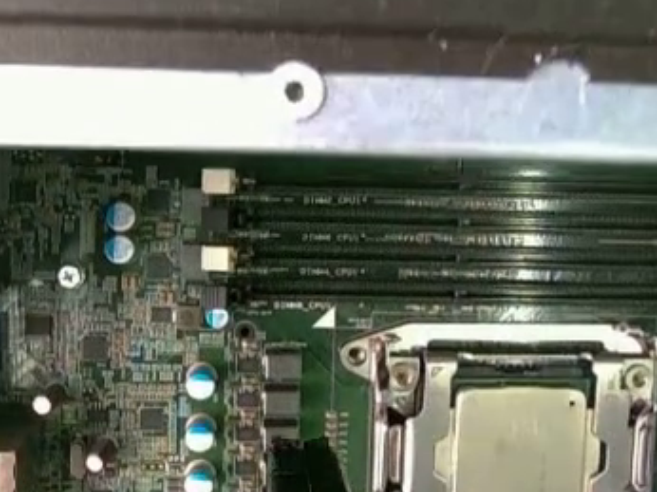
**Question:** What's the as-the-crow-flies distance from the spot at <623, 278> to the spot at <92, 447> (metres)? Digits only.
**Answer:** 0.162

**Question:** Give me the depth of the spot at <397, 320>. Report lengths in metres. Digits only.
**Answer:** 0.224

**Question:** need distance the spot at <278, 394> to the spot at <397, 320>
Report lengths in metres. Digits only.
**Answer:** 0.041

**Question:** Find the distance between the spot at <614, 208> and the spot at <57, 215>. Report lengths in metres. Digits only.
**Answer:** 0.161

